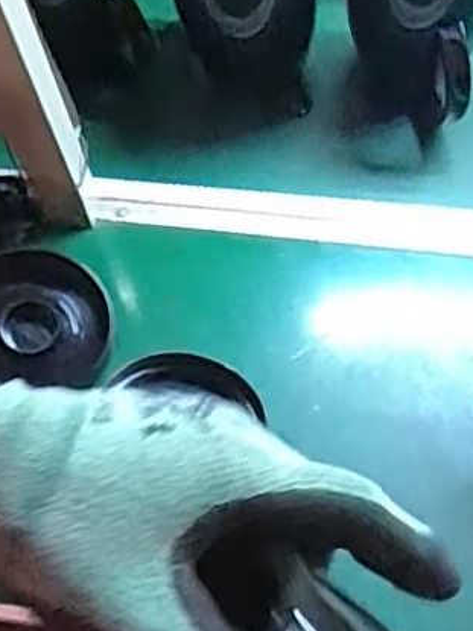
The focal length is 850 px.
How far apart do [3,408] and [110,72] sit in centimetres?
59.6

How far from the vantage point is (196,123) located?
811 millimetres

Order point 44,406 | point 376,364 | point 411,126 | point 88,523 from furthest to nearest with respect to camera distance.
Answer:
1. point 411,126
2. point 376,364
3. point 44,406
4. point 88,523

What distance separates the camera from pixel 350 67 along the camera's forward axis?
2.513ft

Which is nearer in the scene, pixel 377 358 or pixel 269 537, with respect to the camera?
pixel 269 537

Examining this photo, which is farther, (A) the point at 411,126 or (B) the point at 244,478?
(A) the point at 411,126

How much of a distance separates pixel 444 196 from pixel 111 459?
1.800ft

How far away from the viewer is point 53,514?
0.772ft

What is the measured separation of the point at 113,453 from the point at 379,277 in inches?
18.75

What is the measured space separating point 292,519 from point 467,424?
0.41 metres

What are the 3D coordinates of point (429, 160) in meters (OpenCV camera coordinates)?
(0.166, -0.132, 0.730)

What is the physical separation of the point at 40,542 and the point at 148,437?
42 millimetres

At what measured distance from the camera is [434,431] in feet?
2.06

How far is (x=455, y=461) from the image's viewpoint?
2.022ft

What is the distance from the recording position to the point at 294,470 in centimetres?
25.7

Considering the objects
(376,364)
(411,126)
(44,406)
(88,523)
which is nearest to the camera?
(88,523)

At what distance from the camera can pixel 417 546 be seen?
272 mm

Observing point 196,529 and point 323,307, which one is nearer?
point 196,529

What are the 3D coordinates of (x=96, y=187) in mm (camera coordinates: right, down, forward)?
(-118, -107, 746)

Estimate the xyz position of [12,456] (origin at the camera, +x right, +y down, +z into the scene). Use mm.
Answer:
(-62, 40, 242)

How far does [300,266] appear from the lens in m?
0.70

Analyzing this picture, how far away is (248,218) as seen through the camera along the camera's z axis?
732 mm

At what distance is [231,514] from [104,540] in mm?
37
